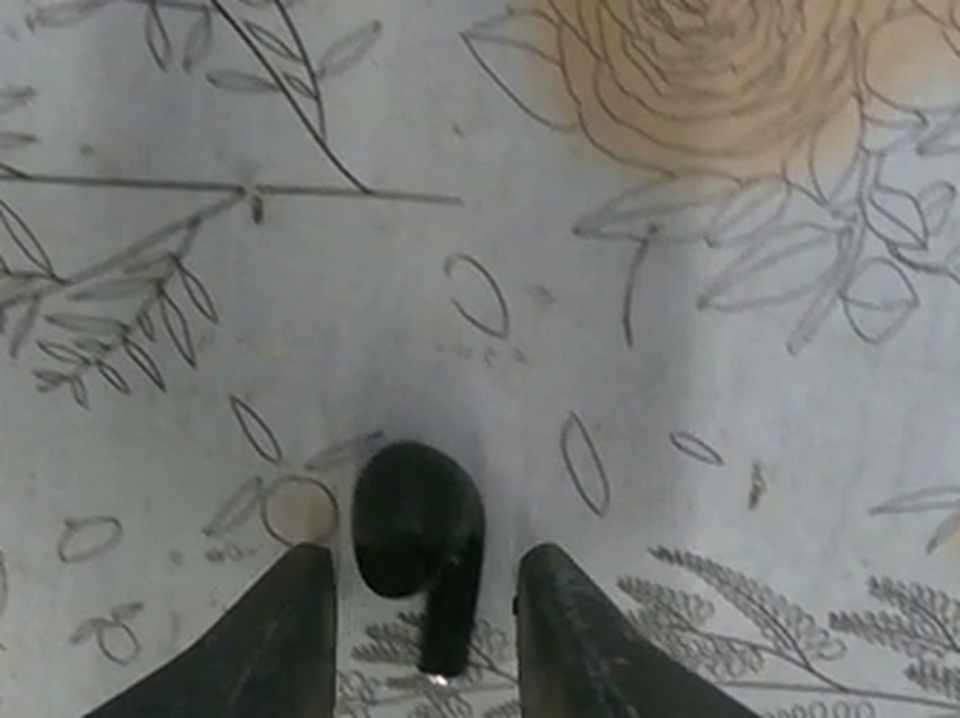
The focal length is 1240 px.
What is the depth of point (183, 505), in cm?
14.9
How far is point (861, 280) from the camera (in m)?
0.15
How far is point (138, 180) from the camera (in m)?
0.14
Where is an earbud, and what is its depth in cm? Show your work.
Location: (414, 491)
Opposite edges: (357, 561), (482, 561)
Size in pixels = 482 - 357 = 125 px
True size ≈ 1.5 cm
Depth = focal length · true size / size in pixels = 1240 · 1.5 / 125 = 14.9 cm
